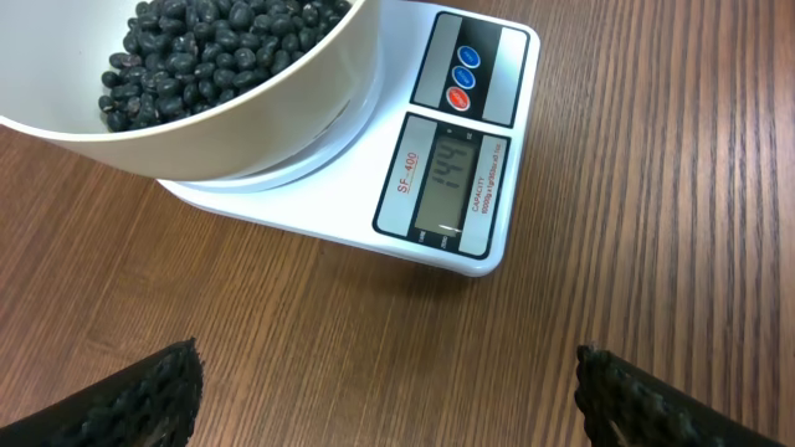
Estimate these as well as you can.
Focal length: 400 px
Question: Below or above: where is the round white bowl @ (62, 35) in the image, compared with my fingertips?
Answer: The round white bowl @ (62, 35) appears above the fingertips in the image.

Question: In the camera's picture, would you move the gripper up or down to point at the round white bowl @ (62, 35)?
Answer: From the wrist cam's viewpoint, getting the tool on the round white bowl means going up.

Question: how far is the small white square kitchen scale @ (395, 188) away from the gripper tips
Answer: Measured from the fingertips, the small white square kitchen scale is 11.4cm away.

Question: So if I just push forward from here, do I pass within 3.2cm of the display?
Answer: Yep

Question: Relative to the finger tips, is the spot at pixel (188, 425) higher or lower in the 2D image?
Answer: In the 2D image, the spot at pixel (188, 425) appears lower than the finger tips.

